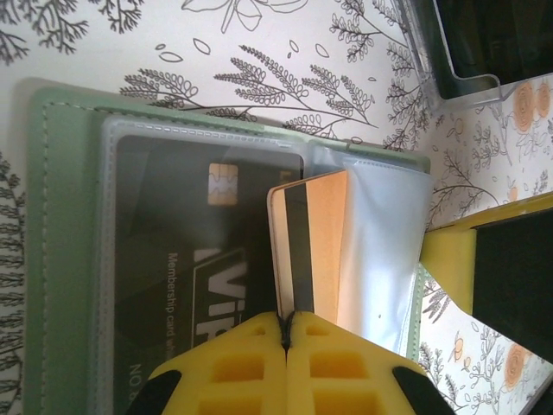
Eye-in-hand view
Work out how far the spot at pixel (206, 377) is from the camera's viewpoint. About 2.4 inches.
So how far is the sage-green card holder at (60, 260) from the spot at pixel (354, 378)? Around 2.8 inches, point to point.
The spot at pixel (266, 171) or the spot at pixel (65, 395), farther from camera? It's the spot at pixel (266, 171).
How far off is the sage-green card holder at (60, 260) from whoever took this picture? I'd estimate 3.1 inches.
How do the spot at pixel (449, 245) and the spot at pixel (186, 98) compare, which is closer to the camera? the spot at pixel (186, 98)
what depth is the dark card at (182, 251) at 3.7 inches from the camera.
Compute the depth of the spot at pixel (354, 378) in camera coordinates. Roughly 2.7 inches.
